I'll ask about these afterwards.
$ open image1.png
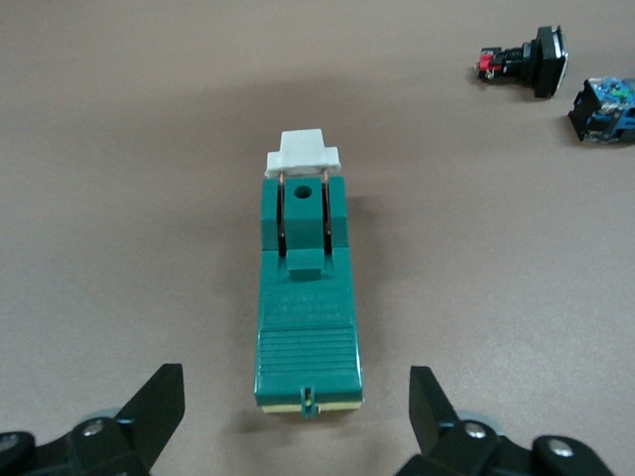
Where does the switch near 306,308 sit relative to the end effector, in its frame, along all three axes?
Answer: right: 0.4 centimetres, up: 3.3 centimetres, forward: 0.6 centimetres
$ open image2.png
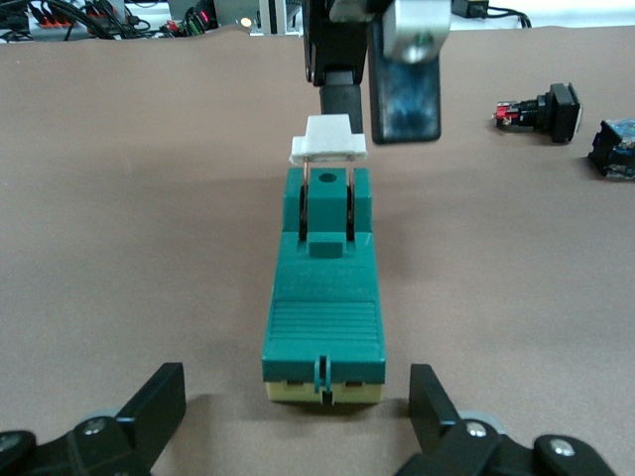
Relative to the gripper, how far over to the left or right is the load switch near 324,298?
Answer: right: 1.2 centimetres
